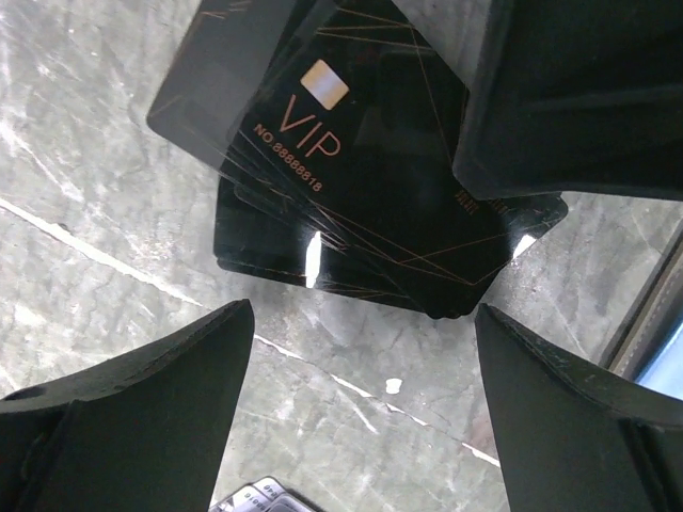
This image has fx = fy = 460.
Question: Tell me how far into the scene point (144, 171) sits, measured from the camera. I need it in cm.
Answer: approximately 15.3 centimeters

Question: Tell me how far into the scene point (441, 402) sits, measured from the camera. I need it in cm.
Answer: approximately 16.9 centimeters

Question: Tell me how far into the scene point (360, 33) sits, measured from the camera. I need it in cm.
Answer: approximately 12.2 centimeters

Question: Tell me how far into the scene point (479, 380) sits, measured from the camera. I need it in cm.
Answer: approximately 16.5 centimeters

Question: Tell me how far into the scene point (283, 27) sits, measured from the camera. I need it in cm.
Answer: approximately 12.7 centimeters

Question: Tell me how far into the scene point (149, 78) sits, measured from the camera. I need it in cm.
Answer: approximately 14.3 centimeters

